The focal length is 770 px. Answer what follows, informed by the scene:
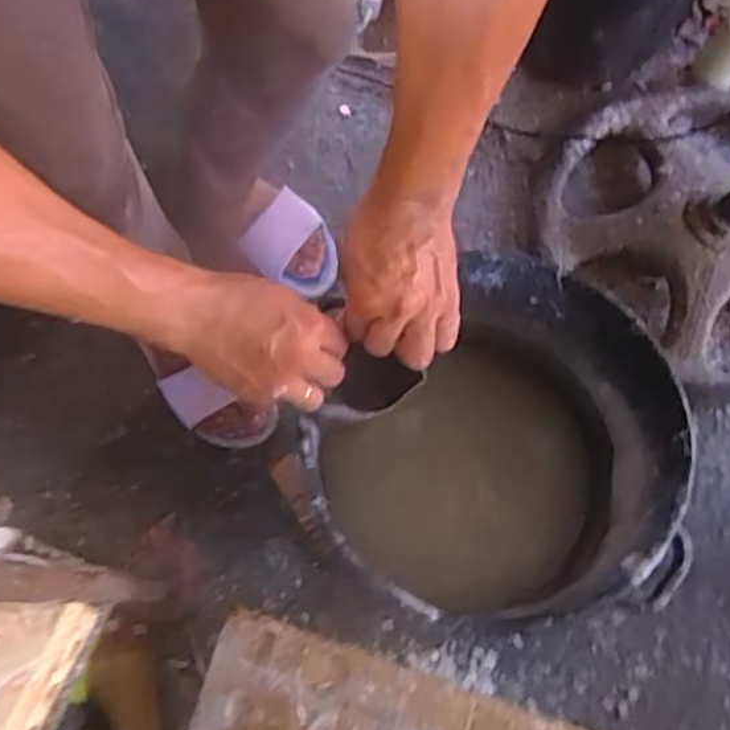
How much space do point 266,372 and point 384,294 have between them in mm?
98

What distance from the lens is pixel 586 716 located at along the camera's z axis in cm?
95.4

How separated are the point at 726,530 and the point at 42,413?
0.937m

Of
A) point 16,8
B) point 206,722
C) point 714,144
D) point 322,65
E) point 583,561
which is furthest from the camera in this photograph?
point 714,144

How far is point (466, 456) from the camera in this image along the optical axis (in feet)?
3.370

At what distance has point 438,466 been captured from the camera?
1.046 metres

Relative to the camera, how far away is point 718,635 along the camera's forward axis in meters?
0.999

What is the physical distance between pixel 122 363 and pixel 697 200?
0.844 metres

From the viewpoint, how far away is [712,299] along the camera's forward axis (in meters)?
1.073

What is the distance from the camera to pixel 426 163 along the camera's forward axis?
1.667 ft

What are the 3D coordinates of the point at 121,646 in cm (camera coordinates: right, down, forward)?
(-30.2, 34.7, 94.2)

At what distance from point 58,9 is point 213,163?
39.5 cm

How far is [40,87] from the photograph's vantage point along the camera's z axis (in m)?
0.537

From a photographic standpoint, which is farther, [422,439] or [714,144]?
[714,144]

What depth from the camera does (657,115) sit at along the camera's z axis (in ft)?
3.881

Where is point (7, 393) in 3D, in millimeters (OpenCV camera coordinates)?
(-511, 41, 1087)

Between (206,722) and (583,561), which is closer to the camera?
(206,722)

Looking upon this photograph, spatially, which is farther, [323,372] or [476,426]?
[476,426]

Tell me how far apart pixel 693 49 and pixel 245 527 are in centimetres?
101.3

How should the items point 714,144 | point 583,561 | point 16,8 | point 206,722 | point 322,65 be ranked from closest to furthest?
point 16,8
point 322,65
point 206,722
point 583,561
point 714,144

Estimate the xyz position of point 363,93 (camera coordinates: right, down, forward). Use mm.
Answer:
(-5, -420, 1201)

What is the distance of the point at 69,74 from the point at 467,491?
2.285 ft

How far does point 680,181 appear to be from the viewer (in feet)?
3.611
